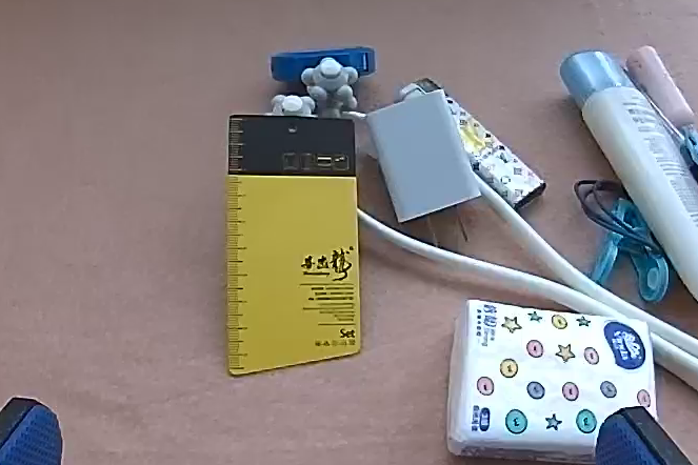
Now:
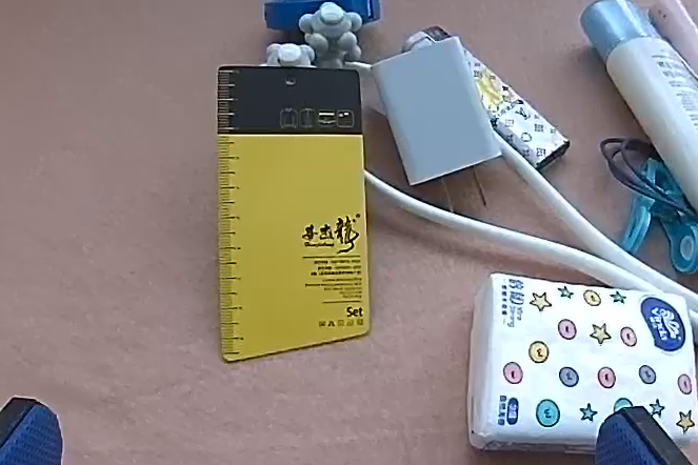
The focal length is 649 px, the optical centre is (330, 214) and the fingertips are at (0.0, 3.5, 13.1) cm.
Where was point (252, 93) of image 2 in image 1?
[258, 138]
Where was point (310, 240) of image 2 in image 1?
[308, 269]
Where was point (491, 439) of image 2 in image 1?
[466, 444]
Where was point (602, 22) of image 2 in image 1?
[579, 73]
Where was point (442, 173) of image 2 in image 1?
[427, 211]
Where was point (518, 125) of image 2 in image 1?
[498, 169]
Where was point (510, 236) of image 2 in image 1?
[487, 267]
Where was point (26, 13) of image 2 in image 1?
[51, 58]
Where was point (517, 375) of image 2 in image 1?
[489, 388]
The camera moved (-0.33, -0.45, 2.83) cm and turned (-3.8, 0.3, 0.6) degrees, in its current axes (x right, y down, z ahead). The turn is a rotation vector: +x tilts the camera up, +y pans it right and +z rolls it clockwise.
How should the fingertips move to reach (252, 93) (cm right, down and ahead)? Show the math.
Match in image 1: (258, 138)
Lens distortion: small
Corrected for the turn = (258, 138) rotated by (3.8, -0.3, -0.6) degrees = (253, 95)
Disparity in y = 95 - 93 = 2 px, too small to triangulate
Estimated depth ≈ 21.8 cm
Right of the camera = (x - centre x) * depth / focal length = (252 - 330) * 21.8 / 649 = -2.6 cm
Down from the camera = (y - centre y) * depth / focal length = (93 - 214) * 21.8 / 649 = -4.1 cm
From the fingertips = (right, down, depth) - fingertips = (-2.6, -4.1, 21.8) - (0.0, 3.5, 13.1) = (-2.6, -7.6, 8.7) cm
If I closed now, would that point be between the fingertips? no
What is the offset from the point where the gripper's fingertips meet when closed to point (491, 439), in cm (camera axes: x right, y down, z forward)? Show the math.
Match in image 1: (466, 444)
Lens distortion: significant, but it mostly cancels in the depth
Corrected for the turn = (466, 444) rotated by (3.8, -0.3, -0.6) degrees = (462, 395)
Disparity in y = 395 - 439 = -44 px
Pixels from centre = 395 - 214 = 181 px
Depth = (focal length * move down - pixels from centre * move ahead) / disparity = (649 * (-0.45) - 181 * 2.83) / (-44) = (-292.05 - 512.23) / (-44) = -804.28 / (-44) = 18.3 cm
Right of the camera ≈ 4.8 cm
Down from the camera ≈ 6.8 cm
From the fingertips = (right, down, depth) - fingertips = (4.8, 6.8, 18.3) - (0.0, 3.5, 13.1) = (4.8, 3.3, 5.2) cm
If I closed now, would that point be between the fingertips? no
